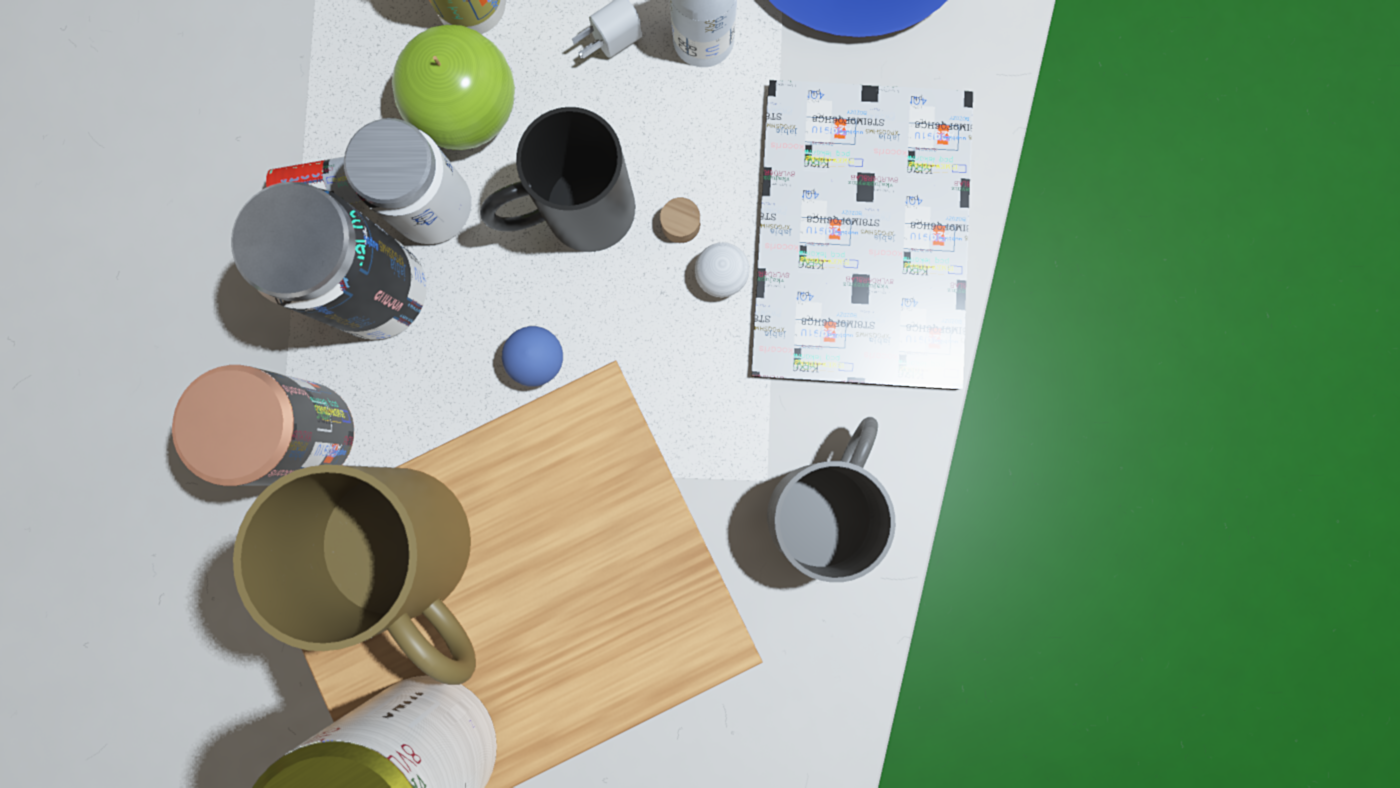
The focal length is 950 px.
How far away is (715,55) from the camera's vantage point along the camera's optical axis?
0.692 metres

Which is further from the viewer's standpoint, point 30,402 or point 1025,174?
point 1025,174

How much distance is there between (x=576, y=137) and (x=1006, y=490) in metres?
1.036

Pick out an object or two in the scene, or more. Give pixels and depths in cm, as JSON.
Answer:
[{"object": "cylinder", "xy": [680, 220], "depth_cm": 67.7}, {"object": "mug", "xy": [569, 175], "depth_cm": 69.8}]

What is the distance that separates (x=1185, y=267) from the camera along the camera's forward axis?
4.877 ft

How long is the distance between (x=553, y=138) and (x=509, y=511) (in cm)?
28.3

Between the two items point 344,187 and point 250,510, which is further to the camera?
point 344,187

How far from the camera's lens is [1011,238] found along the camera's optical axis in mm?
1493

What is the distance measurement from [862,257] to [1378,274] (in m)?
1.236

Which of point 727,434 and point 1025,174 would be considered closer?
point 727,434

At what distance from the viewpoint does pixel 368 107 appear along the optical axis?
0.708 meters

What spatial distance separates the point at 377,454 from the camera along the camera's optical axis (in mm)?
685

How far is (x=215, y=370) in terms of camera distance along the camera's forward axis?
58.2 centimetres

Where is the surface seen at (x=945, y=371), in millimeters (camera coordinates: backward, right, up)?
(-676, 174, 16)

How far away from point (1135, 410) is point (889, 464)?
3.119ft

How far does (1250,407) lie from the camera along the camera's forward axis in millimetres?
1466

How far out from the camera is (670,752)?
66.5 centimetres

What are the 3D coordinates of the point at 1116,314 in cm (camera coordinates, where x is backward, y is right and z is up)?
(-148.1, 64.7, 12.3)
